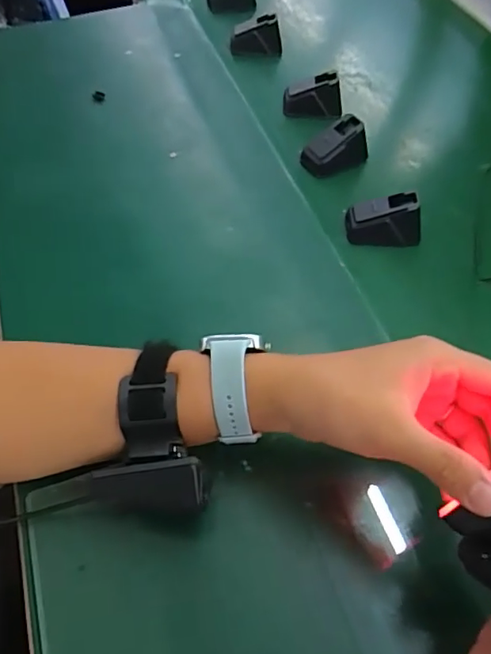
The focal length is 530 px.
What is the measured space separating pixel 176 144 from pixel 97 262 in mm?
164

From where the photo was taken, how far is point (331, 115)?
600 millimetres

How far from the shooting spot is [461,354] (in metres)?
0.293

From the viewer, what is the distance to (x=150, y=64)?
663mm

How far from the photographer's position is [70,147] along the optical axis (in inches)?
22.27

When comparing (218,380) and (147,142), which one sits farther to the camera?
(147,142)

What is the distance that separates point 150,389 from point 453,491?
0.173m

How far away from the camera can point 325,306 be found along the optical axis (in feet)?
1.589

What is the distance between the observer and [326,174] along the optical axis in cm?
54.8

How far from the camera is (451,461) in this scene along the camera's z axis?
25.4cm

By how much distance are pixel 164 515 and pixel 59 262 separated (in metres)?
0.284

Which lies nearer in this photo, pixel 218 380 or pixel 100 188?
pixel 218 380

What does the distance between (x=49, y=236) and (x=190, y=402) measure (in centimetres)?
28.2

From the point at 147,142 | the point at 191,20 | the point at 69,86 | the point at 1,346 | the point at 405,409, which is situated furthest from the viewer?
the point at 191,20

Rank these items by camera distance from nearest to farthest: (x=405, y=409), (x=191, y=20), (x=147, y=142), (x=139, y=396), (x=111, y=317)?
1. (x=405, y=409)
2. (x=139, y=396)
3. (x=111, y=317)
4. (x=147, y=142)
5. (x=191, y=20)

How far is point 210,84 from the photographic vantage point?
63.0 cm

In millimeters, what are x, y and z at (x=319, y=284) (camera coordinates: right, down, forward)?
(68, -39, 486)

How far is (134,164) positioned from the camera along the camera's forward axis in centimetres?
55.6

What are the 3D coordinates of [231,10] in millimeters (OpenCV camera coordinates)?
(-20, -460, 765)

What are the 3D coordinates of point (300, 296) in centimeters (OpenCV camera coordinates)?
(5.1, -2.8, 49.0)

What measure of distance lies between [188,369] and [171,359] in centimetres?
1.2

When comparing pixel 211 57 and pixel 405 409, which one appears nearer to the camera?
pixel 405 409

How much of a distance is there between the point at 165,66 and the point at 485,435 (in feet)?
1.875
